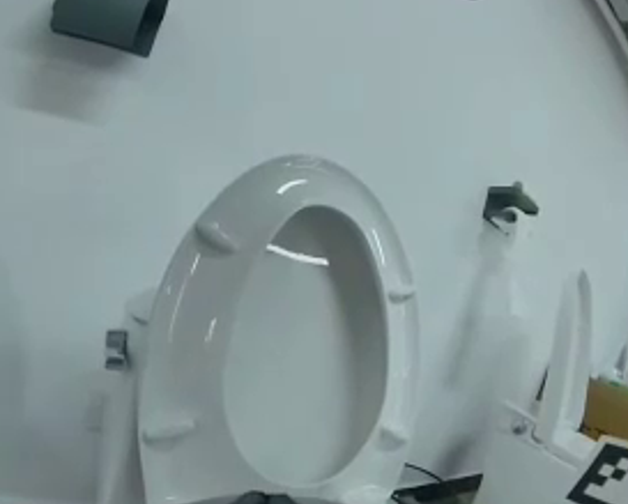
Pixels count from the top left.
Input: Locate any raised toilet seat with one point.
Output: (300, 348)
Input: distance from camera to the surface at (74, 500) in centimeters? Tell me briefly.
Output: Roughly 48.0 cm from the viewpoint.
